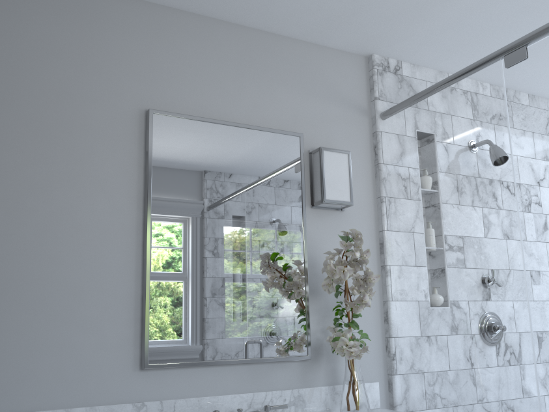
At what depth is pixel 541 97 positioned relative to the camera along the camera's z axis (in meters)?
6.20

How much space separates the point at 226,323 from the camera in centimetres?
222

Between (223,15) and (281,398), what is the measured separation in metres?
1.61

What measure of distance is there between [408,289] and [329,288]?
3.47 m

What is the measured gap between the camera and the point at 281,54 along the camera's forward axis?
2640mm

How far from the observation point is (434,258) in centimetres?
563

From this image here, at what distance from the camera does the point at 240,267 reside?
7.54ft

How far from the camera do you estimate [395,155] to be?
21.4 ft

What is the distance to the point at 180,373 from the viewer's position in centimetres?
213

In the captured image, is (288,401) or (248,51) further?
(248,51)

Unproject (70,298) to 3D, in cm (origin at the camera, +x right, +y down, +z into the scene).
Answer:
(-70, 32, 200)

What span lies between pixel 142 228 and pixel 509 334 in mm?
3753

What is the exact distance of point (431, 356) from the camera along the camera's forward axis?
5.01 meters

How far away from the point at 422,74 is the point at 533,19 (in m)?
0.59

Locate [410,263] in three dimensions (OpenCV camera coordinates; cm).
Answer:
(135, 57, 567)

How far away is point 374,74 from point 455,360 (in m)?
3.01

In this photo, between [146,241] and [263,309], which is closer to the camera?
[146,241]

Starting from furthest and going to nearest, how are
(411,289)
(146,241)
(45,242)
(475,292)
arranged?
(411,289)
(475,292)
(146,241)
(45,242)

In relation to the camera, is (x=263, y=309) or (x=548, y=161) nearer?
(x=263, y=309)

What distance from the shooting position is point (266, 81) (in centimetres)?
257

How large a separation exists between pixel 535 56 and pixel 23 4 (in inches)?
211

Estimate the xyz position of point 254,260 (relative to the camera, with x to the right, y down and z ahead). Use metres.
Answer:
(-0.08, 0.22, 2.34)

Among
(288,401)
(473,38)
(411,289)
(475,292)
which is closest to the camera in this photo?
(288,401)
